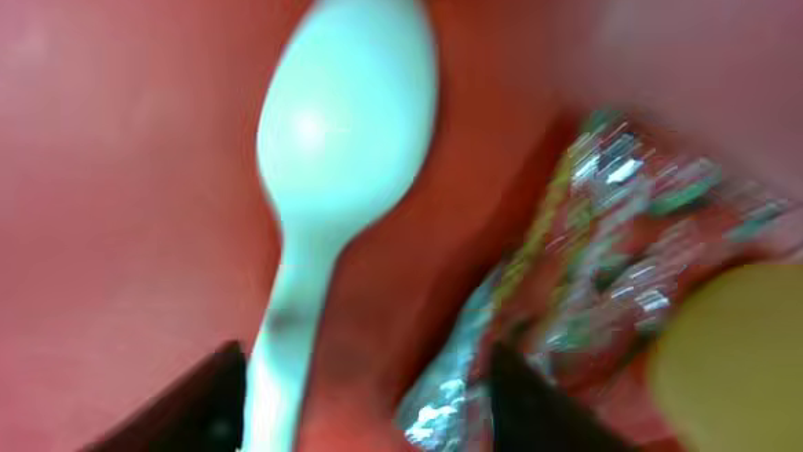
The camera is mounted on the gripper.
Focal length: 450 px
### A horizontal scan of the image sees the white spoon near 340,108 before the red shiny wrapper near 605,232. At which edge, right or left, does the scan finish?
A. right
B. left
A. right

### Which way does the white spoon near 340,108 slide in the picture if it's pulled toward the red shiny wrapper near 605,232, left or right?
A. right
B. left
A. right

